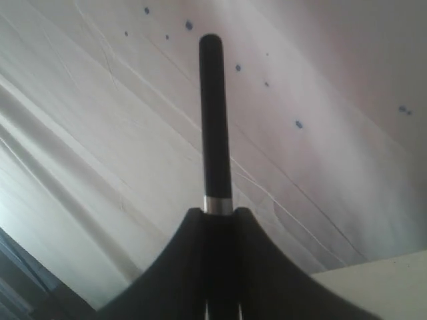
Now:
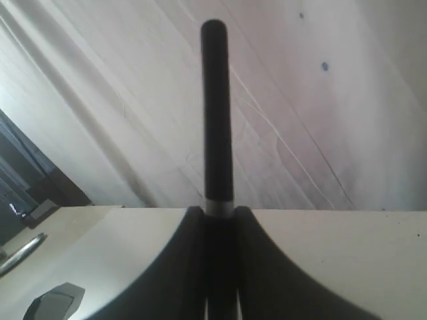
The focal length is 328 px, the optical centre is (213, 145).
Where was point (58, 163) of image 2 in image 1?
[60, 275]
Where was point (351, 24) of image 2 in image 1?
[311, 84]
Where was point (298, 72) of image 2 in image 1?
[277, 134]
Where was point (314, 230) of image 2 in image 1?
hidden
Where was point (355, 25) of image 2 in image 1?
[315, 84]
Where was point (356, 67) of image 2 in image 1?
[327, 120]
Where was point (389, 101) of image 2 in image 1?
[366, 145]
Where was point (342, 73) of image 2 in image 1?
[316, 127]
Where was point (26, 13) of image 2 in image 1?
[22, 128]
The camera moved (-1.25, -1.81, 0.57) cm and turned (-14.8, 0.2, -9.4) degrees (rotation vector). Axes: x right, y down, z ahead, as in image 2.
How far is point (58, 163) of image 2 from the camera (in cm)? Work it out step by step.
Match in image 1: (60, 275)
Lens distortion: small
Corrected for the turn = (60, 275) rotated by (14.8, -0.2, 9.4) degrees = (56, 160)
Parallax in y = 160 - 163 = -3 px, too small to triangulate
Depth by eye ~ 168.2 cm
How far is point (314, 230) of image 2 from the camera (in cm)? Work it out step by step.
Match in image 1: hidden, so can't triangulate
Depth by eye ~ 37.9 cm
